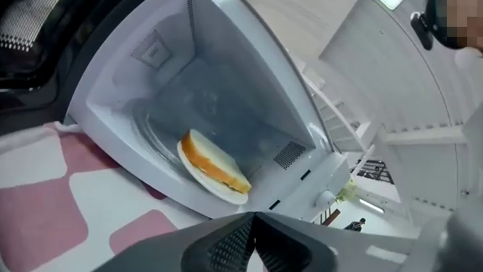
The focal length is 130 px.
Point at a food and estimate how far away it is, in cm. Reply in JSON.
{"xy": [200, 150], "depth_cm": 16.9}
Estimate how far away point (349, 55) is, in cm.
137.6
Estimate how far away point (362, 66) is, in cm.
133.9
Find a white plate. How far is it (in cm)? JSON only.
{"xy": [224, 192], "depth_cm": 17.6}
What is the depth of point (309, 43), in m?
1.688
